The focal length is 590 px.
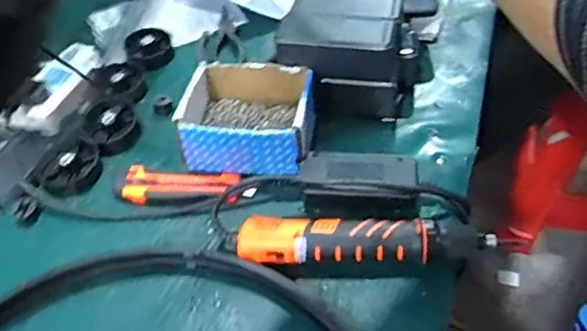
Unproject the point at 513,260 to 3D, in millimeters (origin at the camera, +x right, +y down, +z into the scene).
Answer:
(504, 217, 1347)

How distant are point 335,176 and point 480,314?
32.10 inches

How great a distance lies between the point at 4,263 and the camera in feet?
1.97

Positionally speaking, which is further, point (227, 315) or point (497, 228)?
point (497, 228)

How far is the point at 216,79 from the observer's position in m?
0.68

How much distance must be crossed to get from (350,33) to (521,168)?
859 mm

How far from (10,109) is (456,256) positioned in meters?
0.52

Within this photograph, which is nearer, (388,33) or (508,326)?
(388,33)

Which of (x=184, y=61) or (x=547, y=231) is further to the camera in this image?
(x=547, y=231)

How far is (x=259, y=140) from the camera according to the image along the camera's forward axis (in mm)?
603

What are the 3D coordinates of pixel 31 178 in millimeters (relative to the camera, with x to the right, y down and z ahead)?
(-293, 15, 658)

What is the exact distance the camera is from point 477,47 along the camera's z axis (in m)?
0.76

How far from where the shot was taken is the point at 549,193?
1271 mm

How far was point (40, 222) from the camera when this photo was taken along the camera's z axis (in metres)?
0.63

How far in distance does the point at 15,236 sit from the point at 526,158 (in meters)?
1.10

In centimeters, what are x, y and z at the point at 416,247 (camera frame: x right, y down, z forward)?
(11.3, 7.5, 54.1)

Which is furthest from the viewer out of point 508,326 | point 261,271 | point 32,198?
point 508,326

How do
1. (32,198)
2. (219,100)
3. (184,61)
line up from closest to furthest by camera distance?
(32,198) → (219,100) → (184,61)

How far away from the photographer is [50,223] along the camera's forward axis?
633 millimetres

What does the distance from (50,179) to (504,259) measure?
1.04 meters

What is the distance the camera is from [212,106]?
697 millimetres

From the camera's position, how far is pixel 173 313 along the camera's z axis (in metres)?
0.56

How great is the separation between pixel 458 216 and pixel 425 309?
10.7cm
